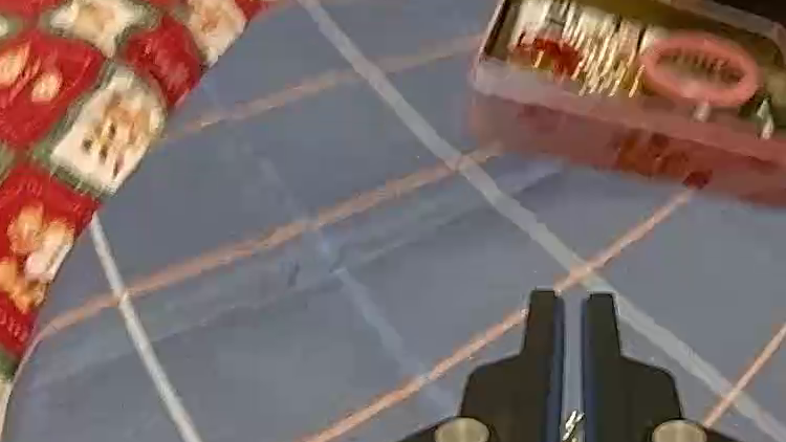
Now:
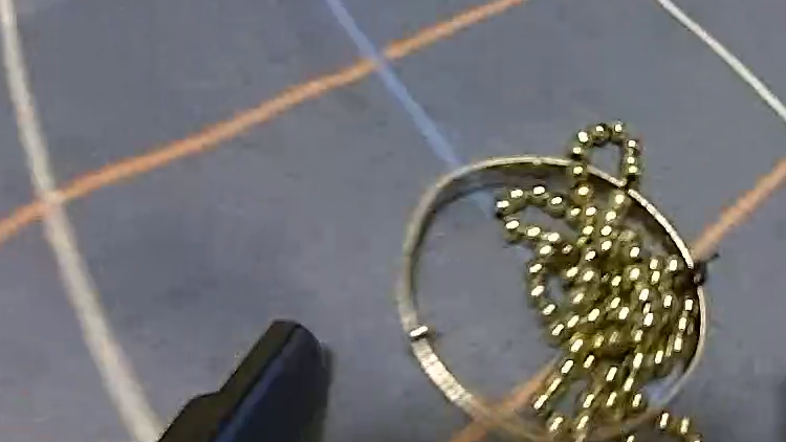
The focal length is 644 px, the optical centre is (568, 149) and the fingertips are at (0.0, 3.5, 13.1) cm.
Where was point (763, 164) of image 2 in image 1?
[698, 416]
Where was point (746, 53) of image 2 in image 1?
[684, 332]
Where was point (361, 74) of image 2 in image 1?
[416, 389]
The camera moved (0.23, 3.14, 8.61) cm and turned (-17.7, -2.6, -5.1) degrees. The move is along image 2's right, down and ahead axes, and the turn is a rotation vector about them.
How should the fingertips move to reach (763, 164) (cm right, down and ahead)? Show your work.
In image 1: (698, 416)
Lens distortion: noticeable, but triangulation still works here
Without the rotation = (698, 416) rotated by (17.7, 2.6, 5.1) degrees = (704, 216)
Shift in x = 704 - 763 = -59 px
Pixels from centre = 704 - 568 = 136 px
Depth = (focal length * move right - pixels from centre * move ahead) / shift = (644 * 0.23 - 136 * 8.61) / (-59) = (148.12 - 1170.96) / (-59) = -1022.84 / (-59) = 17.3 cm
Right of the camera ≈ 5.4 cm
Down from the camera ≈ 0.4 cm
Offset = (right, down, depth) - fingertips = (5.4, 0.4, 17.3) - (0.0, 3.5, 13.1) = (5.4, -3.1, 4.2) cm
Between the fingers? no
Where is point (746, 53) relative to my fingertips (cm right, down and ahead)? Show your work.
In image 1: (684, 332)
Lens distortion: too large to triangulate
Depth ≈ 19.8 cm
Right of the camera ≈ 5.7 cm
Down from the camera ≈ -3.1 cm
Offset = (right, down, depth) - fingertips = (5.7, -3.1, 19.8) - (0.0, 3.5, 13.1) = (5.7, -6.6, 6.7) cm
Between the fingers? no
